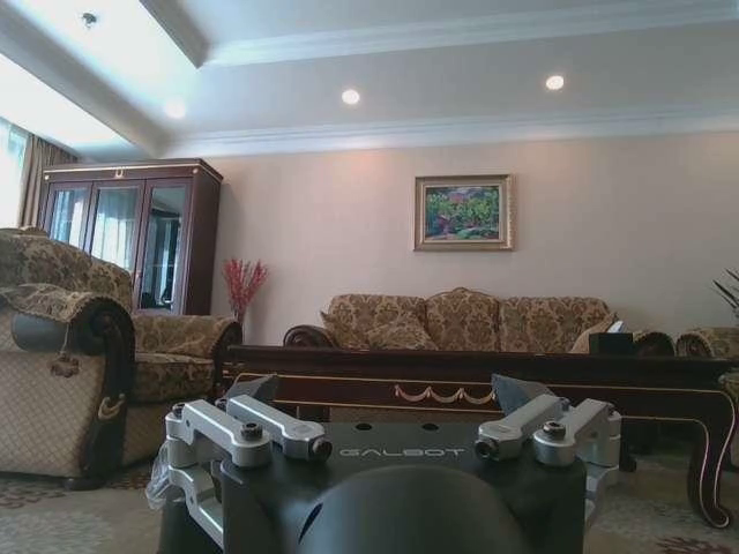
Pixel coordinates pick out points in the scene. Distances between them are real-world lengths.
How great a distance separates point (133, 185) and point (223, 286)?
114.5 centimetres

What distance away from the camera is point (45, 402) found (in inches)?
61.82

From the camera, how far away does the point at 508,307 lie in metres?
3.273

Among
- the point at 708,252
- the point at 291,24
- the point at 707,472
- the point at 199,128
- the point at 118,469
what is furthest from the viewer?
the point at 199,128

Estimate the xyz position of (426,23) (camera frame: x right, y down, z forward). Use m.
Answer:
(0.414, -1.679, 2.929)

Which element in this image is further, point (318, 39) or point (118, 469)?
point (318, 39)

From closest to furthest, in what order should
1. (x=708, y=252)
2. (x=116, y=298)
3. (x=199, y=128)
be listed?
(x=116, y=298)
(x=708, y=252)
(x=199, y=128)

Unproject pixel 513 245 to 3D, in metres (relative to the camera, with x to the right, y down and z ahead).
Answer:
(1.200, -0.280, 3.610)

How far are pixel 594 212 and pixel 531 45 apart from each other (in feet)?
4.541

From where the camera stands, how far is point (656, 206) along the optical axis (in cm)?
346.8

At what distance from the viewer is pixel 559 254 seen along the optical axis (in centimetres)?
354.2

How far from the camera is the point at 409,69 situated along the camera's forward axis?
323.1cm

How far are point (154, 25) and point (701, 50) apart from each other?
11.643ft

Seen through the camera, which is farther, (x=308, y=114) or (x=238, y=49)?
(x=308, y=114)

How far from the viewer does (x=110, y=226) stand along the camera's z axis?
12.752 ft

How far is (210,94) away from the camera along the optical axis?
3616 mm

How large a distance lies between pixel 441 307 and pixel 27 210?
3.665 meters

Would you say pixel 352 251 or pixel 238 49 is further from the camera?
pixel 352 251

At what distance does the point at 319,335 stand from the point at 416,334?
727mm

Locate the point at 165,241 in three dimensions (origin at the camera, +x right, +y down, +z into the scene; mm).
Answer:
(-1660, -324, 3785)

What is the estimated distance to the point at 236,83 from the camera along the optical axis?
346.0cm

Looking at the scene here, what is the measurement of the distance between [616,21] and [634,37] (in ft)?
0.618

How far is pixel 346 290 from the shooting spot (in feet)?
12.459
